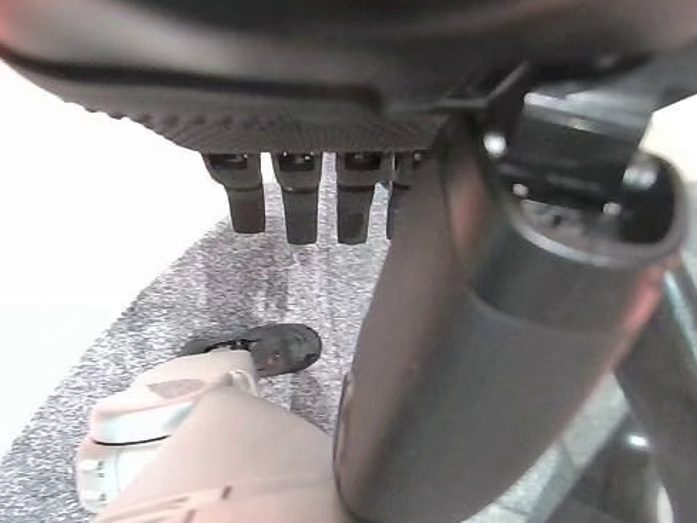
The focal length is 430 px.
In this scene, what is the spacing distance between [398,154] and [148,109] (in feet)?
0.284

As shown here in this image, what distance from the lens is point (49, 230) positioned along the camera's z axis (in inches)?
21.22

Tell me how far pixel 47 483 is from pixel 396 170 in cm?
57.7

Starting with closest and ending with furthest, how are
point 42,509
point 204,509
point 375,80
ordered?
point 375,80 < point 204,509 < point 42,509

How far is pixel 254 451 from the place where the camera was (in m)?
0.126

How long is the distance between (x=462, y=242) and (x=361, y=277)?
564 millimetres

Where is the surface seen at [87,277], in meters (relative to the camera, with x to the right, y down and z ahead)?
(-0.329, 0.020, 0.541)

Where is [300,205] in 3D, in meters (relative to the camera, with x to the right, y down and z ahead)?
(-0.020, -0.022, 0.175)

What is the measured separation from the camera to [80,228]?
0.545 m

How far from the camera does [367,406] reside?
72 millimetres

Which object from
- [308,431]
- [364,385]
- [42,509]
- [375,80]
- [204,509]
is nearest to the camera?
[375,80]

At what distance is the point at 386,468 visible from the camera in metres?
0.071

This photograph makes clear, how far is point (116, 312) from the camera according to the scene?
21.35 inches

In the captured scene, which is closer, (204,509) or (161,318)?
(204,509)

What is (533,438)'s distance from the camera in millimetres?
63

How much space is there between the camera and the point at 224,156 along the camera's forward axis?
0.131m

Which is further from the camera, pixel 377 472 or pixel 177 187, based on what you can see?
pixel 177 187

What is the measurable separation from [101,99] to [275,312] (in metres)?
0.533

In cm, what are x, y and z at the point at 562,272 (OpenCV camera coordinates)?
(2.2, 0.1, 4.6)

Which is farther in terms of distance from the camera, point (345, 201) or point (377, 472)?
point (345, 201)

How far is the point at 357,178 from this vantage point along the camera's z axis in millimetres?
155
